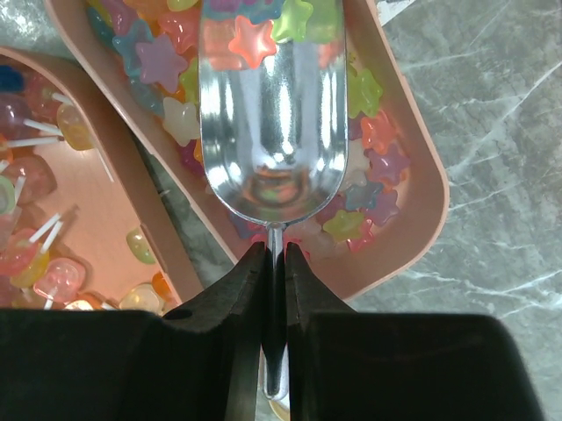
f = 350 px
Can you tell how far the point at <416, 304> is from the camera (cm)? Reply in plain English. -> The depth at the point at <416, 304> is 23 cm.
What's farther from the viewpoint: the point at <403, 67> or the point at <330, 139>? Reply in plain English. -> Of the point at <403, 67> and the point at <330, 139>, the one with the larger depth is the point at <403, 67>.
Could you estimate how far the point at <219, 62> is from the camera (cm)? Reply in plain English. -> The point at <219, 62> is at a depth of 13 cm.
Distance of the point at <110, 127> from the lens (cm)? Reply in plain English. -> The image puts the point at <110, 127> at a depth of 14 cm.
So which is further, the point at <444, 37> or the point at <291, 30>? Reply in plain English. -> Given the point at <444, 37> and the point at <291, 30>, the farther one from the lens is the point at <444, 37>.
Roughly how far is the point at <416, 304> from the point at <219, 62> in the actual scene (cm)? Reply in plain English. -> A string stretched from the point at <416, 304> to the point at <219, 62> would measure 19 cm.
